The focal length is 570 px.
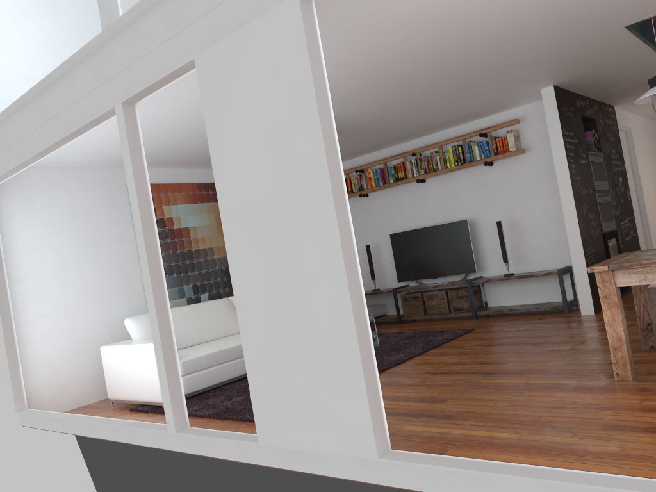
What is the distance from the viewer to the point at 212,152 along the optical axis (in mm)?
3034

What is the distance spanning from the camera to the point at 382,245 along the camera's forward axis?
846 centimetres

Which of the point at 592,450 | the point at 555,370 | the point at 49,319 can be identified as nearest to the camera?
the point at 592,450

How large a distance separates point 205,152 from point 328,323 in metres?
4.36

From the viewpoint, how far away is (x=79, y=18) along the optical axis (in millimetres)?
6444

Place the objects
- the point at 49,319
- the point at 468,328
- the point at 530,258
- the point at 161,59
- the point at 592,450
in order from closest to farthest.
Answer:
1. the point at 592,450
2. the point at 161,59
3. the point at 49,319
4. the point at 468,328
5. the point at 530,258

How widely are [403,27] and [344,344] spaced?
231 cm

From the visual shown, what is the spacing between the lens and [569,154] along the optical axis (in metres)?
6.18

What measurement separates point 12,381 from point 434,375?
3810 millimetres

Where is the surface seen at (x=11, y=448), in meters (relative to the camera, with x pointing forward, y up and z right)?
(6.30, -2.25, -3.51)

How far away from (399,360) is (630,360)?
2135 mm

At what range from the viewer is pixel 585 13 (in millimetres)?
4109

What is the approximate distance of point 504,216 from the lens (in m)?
7.19

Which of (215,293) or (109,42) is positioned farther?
(215,293)

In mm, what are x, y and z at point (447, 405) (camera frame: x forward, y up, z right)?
(3683, -1036, 775)

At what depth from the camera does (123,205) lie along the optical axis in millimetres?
6529

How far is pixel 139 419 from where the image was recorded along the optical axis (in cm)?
479

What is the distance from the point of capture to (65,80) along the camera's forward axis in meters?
4.21

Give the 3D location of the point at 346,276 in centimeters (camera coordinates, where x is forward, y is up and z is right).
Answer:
(252, -13, 8)

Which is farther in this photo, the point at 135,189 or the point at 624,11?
the point at 624,11

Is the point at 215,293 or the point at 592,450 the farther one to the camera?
the point at 215,293

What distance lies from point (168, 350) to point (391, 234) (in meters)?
4.99

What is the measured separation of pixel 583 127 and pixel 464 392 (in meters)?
4.24
